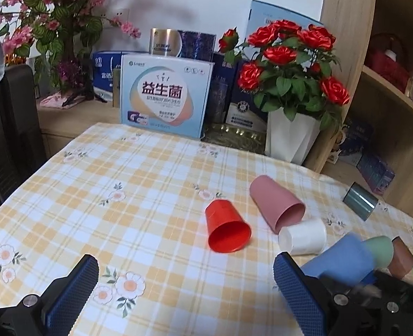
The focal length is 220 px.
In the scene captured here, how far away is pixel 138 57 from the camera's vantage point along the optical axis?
0.566 metres

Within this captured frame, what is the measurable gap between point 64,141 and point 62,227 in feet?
1.516

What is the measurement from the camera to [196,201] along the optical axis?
1.327ft

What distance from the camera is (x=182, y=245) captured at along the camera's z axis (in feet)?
1.031

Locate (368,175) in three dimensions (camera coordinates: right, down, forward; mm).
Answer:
(698, 7, 741)

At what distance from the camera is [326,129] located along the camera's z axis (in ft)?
1.767

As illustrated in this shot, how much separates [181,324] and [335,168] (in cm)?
78.1

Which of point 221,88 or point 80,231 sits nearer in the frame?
point 80,231

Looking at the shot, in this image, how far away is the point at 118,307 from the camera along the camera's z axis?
209 millimetres

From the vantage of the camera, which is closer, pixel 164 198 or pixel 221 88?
pixel 164 198

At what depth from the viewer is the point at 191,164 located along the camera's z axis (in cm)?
50.3

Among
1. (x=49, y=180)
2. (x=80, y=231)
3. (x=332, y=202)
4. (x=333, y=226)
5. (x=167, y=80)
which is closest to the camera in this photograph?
(x=80, y=231)

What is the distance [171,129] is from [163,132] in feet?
0.088

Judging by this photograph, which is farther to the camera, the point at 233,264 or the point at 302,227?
the point at 302,227

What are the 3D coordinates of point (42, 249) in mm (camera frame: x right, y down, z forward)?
(-244, 117, 239)

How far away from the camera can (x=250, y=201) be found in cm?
43.5

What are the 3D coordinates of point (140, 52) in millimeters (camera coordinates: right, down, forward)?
(-266, -507, 811)

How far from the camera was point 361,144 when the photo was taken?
77.6 cm

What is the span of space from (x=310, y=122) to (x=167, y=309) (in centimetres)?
51.6

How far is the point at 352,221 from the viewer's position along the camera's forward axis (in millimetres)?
456

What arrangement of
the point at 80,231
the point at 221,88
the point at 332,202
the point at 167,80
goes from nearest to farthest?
the point at 80,231 < the point at 332,202 < the point at 167,80 < the point at 221,88

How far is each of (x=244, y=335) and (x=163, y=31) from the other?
802 mm

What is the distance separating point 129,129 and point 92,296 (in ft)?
1.612
